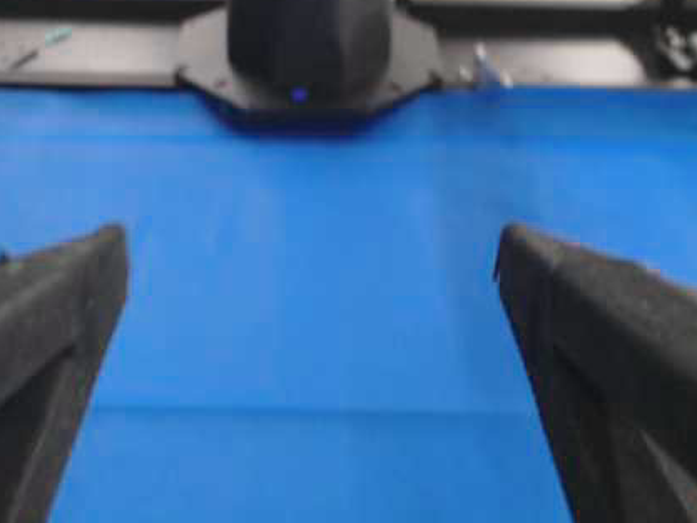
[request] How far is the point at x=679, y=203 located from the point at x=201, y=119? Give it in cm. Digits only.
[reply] 33.1
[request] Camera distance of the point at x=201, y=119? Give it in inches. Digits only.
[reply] 29.7
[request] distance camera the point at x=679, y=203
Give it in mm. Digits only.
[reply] 703
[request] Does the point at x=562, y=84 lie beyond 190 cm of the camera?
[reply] No.
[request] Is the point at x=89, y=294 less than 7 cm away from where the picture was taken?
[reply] No.
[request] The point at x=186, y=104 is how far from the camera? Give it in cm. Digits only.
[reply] 77.1
